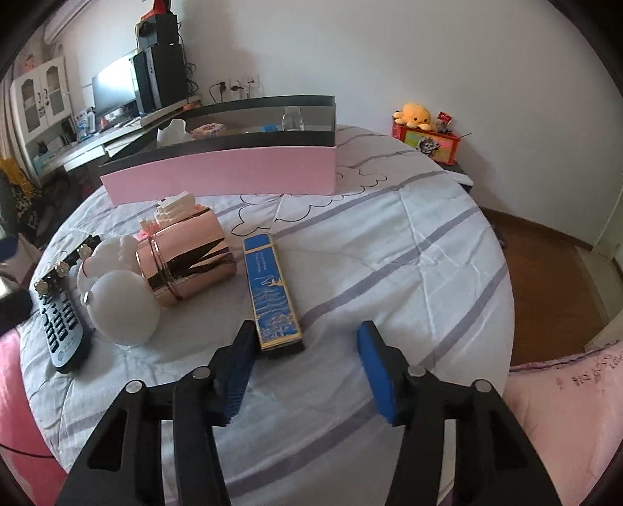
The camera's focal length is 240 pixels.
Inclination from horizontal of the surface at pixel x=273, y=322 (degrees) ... 2
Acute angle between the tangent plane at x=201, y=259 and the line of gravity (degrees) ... 30
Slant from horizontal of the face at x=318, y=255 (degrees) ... 0
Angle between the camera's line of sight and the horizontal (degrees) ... 45
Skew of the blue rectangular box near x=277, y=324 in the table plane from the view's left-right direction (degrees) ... 72
